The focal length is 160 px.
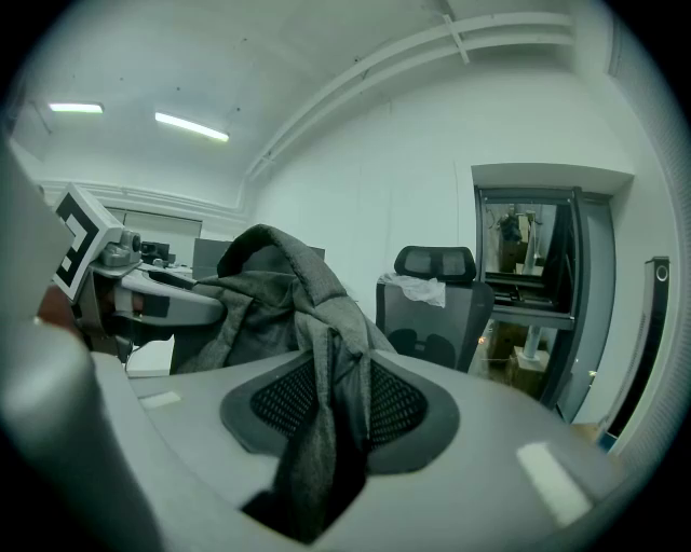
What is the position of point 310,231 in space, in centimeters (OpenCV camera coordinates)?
(-39.3, -48.5, 191.2)

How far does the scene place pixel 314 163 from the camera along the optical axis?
199.6 centimetres

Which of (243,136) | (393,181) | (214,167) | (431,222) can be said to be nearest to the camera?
(431,222)

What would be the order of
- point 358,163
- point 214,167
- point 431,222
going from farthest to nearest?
point 214,167 → point 358,163 → point 431,222

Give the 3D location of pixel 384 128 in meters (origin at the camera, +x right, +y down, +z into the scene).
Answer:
(0.407, -1.396, 1.272)

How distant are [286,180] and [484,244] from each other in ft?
9.441

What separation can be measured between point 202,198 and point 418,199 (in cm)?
396.5

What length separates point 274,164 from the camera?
2.870 m

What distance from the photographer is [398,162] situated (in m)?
1.169

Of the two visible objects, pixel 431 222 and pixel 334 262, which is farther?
pixel 334 262

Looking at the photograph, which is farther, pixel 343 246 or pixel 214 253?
pixel 343 246

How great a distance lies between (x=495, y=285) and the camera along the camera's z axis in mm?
1292

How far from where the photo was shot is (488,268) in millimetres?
1361

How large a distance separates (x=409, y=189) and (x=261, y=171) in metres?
3.310

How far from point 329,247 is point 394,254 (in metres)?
0.726

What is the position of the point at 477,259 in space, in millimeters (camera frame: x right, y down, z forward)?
(994, -91, 1009)

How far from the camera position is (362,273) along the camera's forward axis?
4.463 feet

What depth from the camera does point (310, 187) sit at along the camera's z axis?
2001 millimetres

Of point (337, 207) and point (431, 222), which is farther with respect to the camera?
point (337, 207)

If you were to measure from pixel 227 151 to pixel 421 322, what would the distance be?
4.289 metres

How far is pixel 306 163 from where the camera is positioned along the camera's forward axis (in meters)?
2.159

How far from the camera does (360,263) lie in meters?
1.382

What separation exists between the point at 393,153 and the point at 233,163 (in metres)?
3.626
